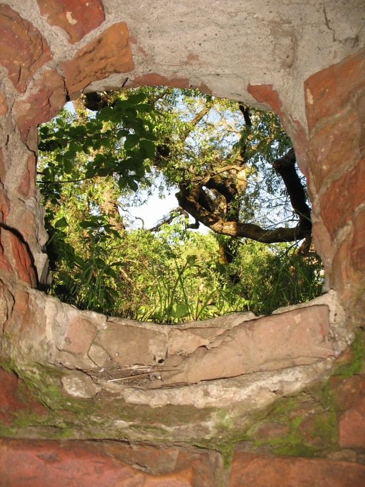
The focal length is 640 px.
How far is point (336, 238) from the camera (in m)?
1.35
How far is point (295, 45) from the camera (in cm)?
145.5
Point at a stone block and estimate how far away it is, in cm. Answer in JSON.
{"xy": [260, 347], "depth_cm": 132.1}
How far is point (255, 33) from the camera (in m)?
1.44
